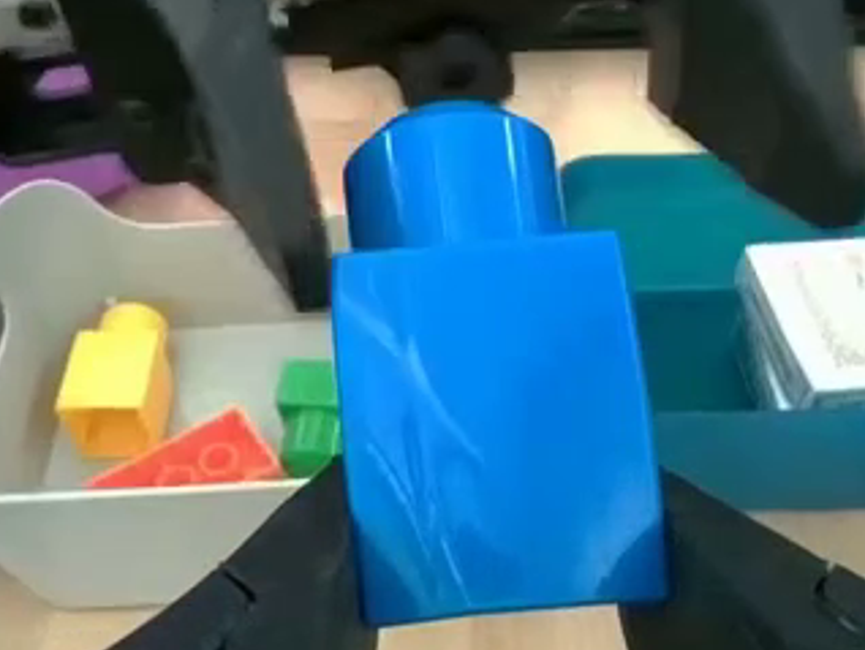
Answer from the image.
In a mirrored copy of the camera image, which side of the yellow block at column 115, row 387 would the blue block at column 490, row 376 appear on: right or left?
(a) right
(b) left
b
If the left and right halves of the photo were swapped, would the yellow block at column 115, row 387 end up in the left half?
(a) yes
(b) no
b
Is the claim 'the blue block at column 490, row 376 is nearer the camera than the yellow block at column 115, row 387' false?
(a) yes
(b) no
b
